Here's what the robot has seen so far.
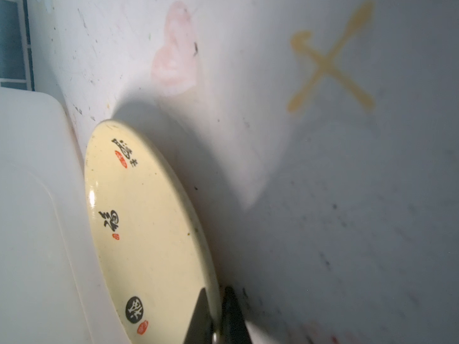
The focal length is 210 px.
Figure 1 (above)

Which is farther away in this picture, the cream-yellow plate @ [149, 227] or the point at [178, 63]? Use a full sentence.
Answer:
Of the pair the cream-yellow plate @ [149, 227] and the point at [178, 63], the one farther out is the cream-yellow plate @ [149, 227].
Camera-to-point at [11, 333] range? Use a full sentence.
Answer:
The distance from the camera to the point at [11, 333] is 13.9 centimeters.
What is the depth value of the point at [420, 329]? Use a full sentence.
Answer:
The depth at the point at [420, 329] is 5.2 centimeters.
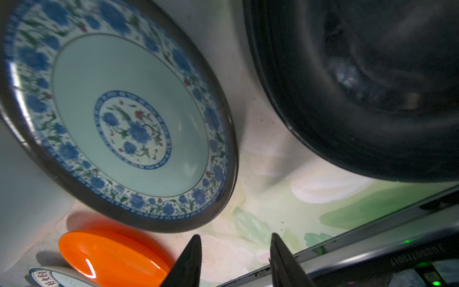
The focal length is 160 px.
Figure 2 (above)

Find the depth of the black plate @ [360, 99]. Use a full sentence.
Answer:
In camera coordinates, the black plate @ [360, 99] has a depth of 7.5 centimeters.
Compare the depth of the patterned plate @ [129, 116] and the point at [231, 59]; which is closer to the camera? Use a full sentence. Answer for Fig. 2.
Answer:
In the depth comparison of the patterned plate @ [129, 116] and the point at [231, 59], the closer one is the point at [231, 59].
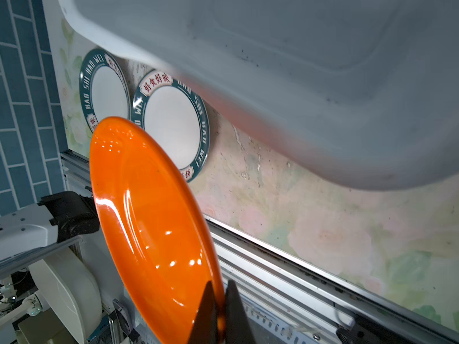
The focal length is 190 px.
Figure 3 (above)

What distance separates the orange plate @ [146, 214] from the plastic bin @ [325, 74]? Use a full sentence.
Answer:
In the real scene, the orange plate @ [146, 214] and the plastic bin @ [325, 74] are separated by 21.5 centimeters, point to point.
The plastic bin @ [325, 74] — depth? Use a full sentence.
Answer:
The plastic bin @ [325, 74] appears at a camera distance of 21.2 centimeters.
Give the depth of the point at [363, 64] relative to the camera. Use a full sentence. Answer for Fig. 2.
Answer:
The camera's distance to the point at [363, 64] comes out to 6.8 centimeters.
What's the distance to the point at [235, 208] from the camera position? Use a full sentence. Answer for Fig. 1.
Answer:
From the lens, the point at [235, 208] is about 8.5 centimeters away.
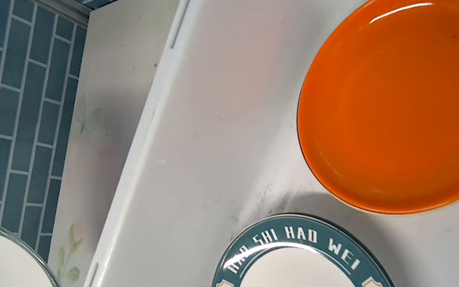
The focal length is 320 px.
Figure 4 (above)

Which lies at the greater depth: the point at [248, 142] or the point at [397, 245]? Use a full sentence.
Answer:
Out of the point at [248, 142] and the point at [397, 245], the one further from the camera is the point at [248, 142].
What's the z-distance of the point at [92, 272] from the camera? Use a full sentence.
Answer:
The image puts the point at [92, 272] at a depth of 25.6 centimeters.
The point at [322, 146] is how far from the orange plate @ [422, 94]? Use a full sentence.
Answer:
The actual distance between the orange plate @ [422, 94] and the point at [322, 146] is close to 7.6 centimeters.
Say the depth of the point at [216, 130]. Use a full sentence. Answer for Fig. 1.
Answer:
The camera is separated from the point at [216, 130] by 8.5 centimeters.
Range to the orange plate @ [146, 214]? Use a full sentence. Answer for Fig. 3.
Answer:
By my estimate, the orange plate @ [146, 214] is 13.8 centimeters from the camera.
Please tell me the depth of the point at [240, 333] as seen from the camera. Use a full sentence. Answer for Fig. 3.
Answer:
Measured from the camera, the point at [240, 333] is 6.2 centimeters away.
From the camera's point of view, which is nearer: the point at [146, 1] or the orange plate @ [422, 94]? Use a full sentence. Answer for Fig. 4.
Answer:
Between the point at [146, 1] and the orange plate @ [422, 94], the one more in the foreground is the orange plate @ [422, 94].
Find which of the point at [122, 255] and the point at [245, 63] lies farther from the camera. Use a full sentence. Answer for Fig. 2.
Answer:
Comparing how far the point at [122, 255] and the point at [245, 63] are from the camera, the farther is the point at [122, 255].
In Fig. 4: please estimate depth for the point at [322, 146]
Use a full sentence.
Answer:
The distance from the camera to the point at [322, 146] is 27.7 centimeters.
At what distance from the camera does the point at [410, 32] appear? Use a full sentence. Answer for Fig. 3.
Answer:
The distance between the lens and the point at [410, 32] is 17.9 centimeters.
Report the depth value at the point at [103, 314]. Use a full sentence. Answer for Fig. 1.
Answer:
The distance between the lens and the point at [103, 314] is 18.5 centimeters.
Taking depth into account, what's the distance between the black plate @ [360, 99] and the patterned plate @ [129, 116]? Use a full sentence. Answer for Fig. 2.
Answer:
The segment joining the black plate @ [360, 99] and the patterned plate @ [129, 116] has a length of 12.9 centimeters.
